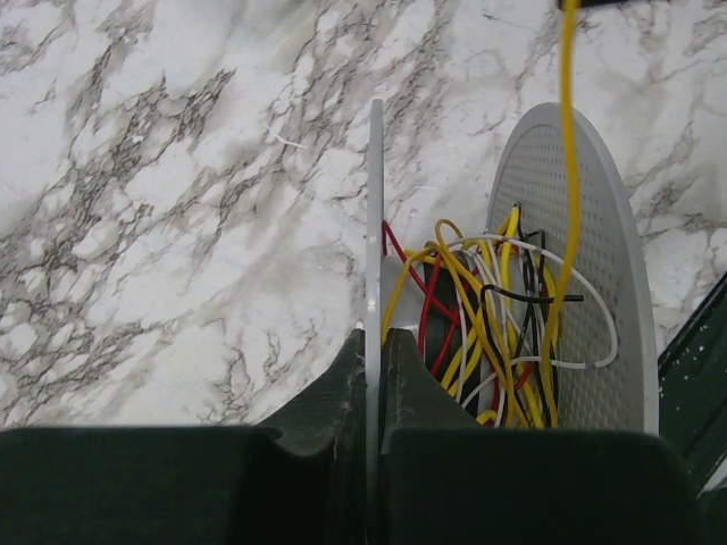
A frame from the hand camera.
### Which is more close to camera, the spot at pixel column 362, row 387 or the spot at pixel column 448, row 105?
the spot at pixel column 362, row 387

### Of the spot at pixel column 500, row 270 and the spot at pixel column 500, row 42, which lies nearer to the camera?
the spot at pixel column 500, row 270

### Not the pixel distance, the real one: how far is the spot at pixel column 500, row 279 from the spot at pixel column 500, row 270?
about 0.4 cm

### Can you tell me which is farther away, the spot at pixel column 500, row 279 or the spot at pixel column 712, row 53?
the spot at pixel column 712, row 53

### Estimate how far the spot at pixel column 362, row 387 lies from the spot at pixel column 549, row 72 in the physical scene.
about 33.8 cm

